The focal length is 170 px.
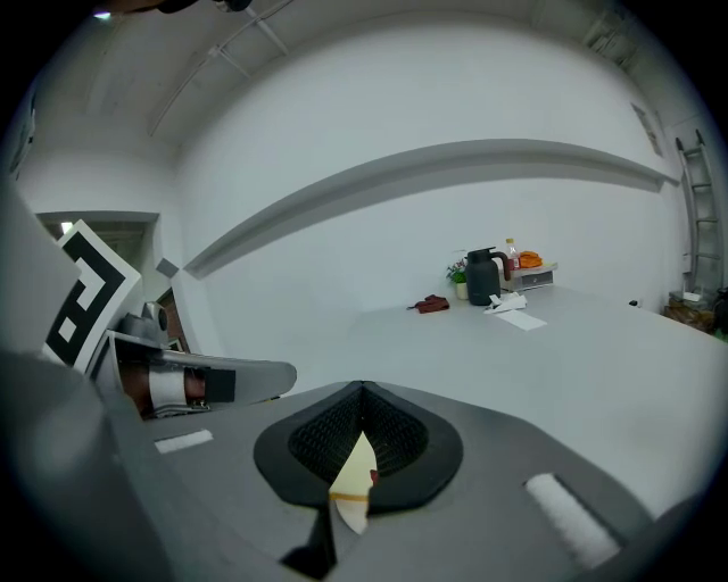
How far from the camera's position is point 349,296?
933 mm

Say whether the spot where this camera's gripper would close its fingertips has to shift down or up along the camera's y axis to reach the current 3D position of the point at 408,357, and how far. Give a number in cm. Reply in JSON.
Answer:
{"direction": "down", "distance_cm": 10.1}

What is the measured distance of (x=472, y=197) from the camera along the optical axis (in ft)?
2.283

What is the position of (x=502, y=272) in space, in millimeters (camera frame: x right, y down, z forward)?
(515, -76, 542)

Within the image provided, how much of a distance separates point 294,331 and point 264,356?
1.405ft

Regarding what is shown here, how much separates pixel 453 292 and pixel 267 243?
1.138m

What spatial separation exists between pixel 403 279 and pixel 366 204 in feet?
1.414

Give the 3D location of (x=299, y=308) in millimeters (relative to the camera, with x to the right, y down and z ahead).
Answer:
(-405, 101, 1030)

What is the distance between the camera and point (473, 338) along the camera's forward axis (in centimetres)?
38.3

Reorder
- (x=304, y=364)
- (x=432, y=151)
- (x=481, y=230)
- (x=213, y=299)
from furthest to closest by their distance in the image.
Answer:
(x=213, y=299)
(x=304, y=364)
(x=481, y=230)
(x=432, y=151)

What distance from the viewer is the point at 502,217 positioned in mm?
673

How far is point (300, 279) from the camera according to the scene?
0.992m

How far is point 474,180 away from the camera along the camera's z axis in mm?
676

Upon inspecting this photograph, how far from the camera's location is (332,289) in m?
0.951

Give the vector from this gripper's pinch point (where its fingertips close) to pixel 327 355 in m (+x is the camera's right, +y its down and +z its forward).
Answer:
(-0.107, 0.138, 0.391)

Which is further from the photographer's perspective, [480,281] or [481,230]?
[481,230]

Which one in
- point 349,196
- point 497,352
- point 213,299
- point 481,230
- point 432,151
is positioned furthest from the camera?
point 213,299

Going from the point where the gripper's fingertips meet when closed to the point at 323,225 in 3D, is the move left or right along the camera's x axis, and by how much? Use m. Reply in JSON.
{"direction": "left", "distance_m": 0.221}

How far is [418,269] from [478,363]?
1.939 ft

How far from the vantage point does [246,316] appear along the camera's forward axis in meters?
1.177

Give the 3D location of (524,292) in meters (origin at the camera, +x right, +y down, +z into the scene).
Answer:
(0.659, 0.001, 0.556)

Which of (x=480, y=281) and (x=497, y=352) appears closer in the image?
(x=497, y=352)

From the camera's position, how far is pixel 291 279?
3.308 feet

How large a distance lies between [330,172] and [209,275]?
140.8cm

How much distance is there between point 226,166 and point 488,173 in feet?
5.378

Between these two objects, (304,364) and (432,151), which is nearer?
(432,151)

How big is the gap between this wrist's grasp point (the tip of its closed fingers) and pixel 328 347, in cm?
99.1
